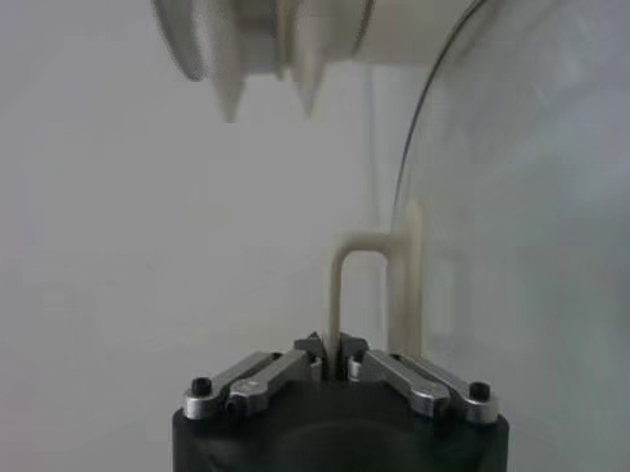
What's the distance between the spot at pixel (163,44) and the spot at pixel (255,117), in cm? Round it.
16
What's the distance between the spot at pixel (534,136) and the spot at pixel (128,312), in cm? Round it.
58
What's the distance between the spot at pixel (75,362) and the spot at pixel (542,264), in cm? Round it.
64
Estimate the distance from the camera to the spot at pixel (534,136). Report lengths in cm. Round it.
25
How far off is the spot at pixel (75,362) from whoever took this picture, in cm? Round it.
62
